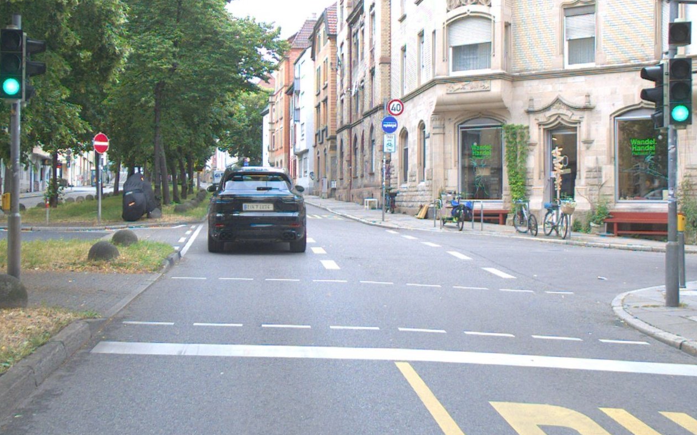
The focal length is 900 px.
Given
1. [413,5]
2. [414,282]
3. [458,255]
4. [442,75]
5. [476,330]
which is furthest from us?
[413,5]

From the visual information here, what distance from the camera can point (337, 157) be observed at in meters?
65.4

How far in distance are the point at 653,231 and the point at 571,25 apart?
7231 mm

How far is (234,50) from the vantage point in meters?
28.8

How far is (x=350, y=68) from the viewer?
56486mm

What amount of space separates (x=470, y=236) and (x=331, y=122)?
39415mm

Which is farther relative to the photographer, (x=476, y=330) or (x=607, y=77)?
(x=607, y=77)

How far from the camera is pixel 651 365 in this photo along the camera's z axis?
813 cm

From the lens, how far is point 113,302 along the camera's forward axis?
10.1 metres

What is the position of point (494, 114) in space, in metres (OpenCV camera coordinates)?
(5.23, -3.53, 32.43)

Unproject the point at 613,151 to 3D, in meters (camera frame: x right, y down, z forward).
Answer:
(8.73, -2.11, 30.12)

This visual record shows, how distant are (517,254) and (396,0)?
23.3 meters

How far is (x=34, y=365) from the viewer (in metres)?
6.28

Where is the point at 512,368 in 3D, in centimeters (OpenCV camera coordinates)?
(135, 119, 761)

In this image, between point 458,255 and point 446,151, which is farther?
point 446,151

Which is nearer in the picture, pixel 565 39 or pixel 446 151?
pixel 565 39

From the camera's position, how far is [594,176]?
3043 cm

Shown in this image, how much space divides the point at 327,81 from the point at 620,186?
3963 cm

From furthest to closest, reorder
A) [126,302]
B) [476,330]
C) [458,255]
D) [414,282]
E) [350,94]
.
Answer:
[350,94] → [458,255] → [414,282] → [126,302] → [476,330]

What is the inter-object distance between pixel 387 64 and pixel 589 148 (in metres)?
16.4

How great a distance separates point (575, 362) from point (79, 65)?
368 inches

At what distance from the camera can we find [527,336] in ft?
30.4

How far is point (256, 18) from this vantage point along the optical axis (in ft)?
99.9
